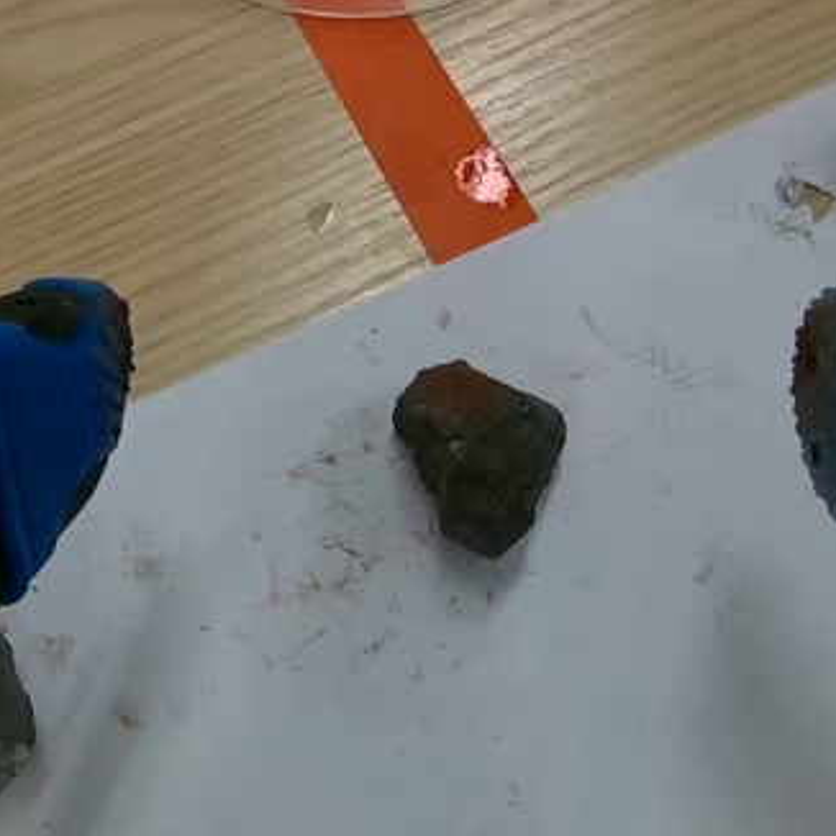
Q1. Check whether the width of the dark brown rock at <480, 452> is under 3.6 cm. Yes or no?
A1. yes

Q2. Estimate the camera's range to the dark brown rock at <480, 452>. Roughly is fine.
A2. 14 cm

